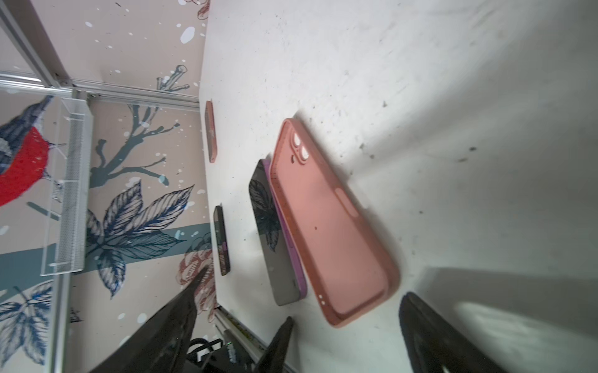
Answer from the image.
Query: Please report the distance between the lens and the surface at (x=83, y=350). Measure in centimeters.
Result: 54.2 cm
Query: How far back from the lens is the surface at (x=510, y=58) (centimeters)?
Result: 7.2 cm
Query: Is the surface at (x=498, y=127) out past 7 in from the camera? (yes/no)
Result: no
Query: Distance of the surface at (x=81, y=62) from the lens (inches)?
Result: 24.9 in
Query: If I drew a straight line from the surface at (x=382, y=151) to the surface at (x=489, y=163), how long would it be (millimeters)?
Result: 47 mm
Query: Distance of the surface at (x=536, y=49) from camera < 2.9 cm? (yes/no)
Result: no
